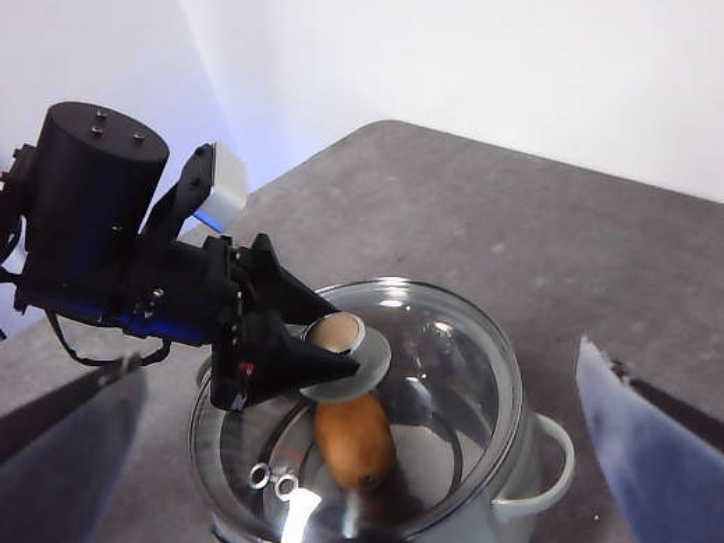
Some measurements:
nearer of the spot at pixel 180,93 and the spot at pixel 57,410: the spot at pixel 57,410
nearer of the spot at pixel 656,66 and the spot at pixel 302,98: the spot at pixel 656,66
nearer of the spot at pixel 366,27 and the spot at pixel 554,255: the spot at pixel 554,255
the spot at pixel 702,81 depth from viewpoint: 67.0 centimeters
